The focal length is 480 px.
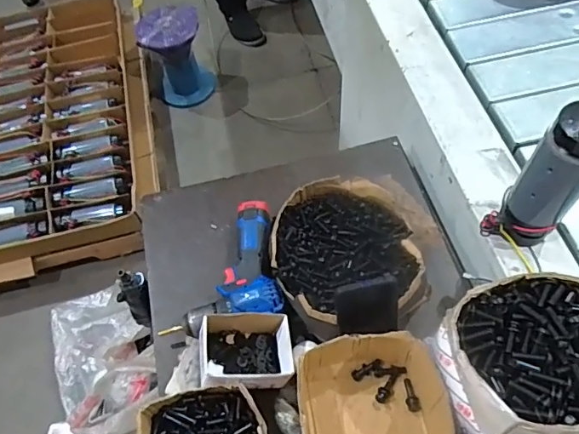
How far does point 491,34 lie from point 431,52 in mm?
114

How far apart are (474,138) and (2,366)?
154.2cm

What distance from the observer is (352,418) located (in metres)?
0.548

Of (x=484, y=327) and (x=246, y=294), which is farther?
(x=246, y=294)

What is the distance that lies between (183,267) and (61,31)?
149.3 centimetres

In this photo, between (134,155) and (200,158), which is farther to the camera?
(200,158)

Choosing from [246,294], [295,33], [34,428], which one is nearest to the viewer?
[246,294]

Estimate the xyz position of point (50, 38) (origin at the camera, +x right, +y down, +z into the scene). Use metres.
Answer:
(-0.895, -0.663, 1.819)

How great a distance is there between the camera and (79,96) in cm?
165.4

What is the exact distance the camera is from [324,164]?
3.029 ft

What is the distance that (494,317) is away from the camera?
0.451 m

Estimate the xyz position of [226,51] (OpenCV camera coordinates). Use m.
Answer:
(-0.265, -0.680, 2.027)

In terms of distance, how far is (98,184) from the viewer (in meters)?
1.461

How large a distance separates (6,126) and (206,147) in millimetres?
659

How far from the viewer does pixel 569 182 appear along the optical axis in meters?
0.583

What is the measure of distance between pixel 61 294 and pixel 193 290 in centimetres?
96.7

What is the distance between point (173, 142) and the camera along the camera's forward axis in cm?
173.4

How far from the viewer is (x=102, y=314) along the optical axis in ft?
4.039

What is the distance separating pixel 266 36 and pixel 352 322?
166.1 centimetres

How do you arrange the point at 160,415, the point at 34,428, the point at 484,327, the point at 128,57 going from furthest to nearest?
the point at 128,57
the point at 34,428
the point at 160,415
the point at 484,327

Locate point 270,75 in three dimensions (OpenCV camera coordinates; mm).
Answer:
(-76, -543, 1893)

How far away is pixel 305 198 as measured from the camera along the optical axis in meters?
0.771

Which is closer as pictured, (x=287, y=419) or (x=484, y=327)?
(x=484, y=327)
